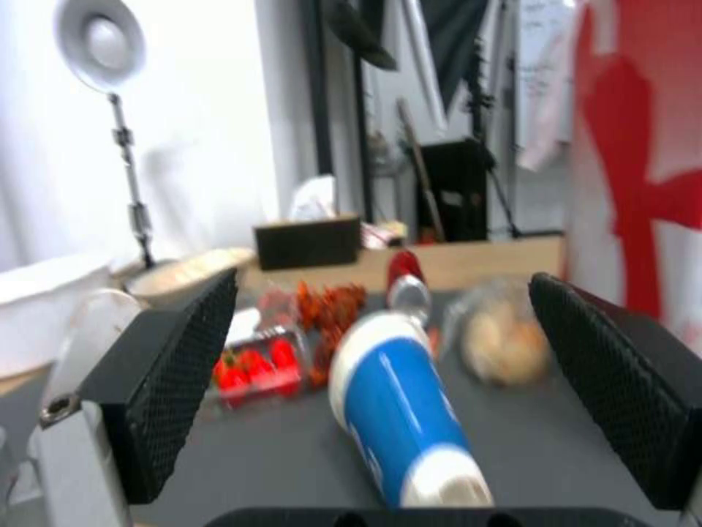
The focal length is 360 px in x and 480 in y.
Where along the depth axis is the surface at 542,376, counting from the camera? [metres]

0.350 metres

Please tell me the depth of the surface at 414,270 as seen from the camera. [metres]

0.509 metres

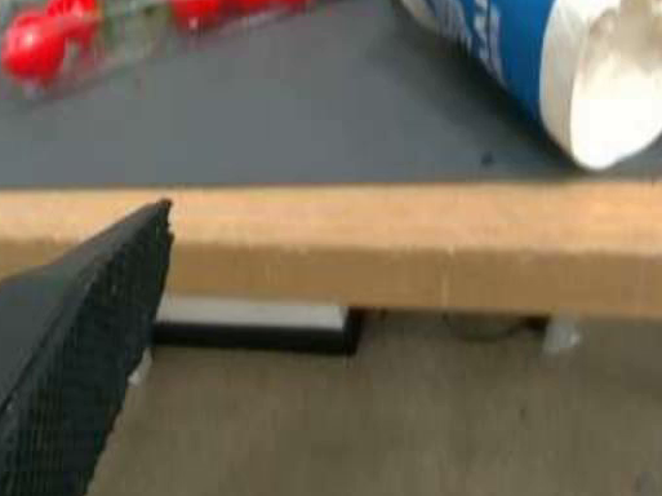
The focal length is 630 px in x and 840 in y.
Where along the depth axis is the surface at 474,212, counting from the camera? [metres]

0.212 metres

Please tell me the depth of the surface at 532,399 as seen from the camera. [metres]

1.102 metres

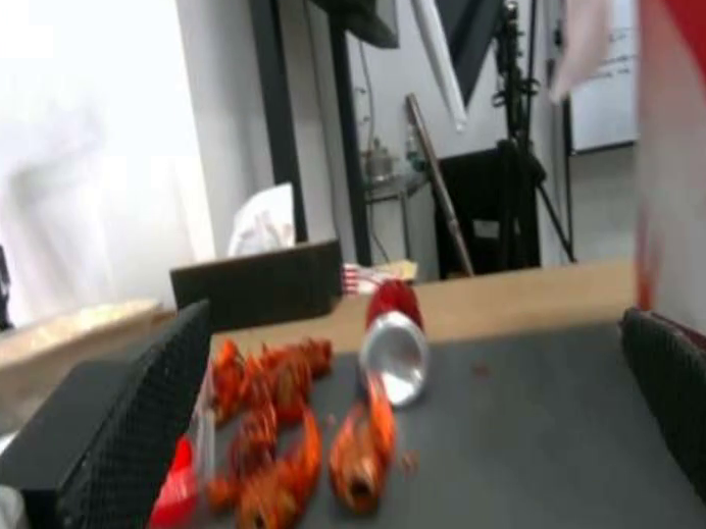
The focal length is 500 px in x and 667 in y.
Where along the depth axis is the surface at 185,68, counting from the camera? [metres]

0.779 metres

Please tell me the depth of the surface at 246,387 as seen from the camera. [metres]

0.433 metres

